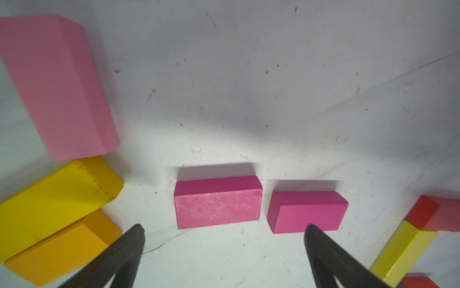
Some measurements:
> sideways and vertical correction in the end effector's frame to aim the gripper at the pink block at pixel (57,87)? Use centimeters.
7.7 to the left / 7.6 up
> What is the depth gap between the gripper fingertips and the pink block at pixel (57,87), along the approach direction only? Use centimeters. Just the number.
1.4
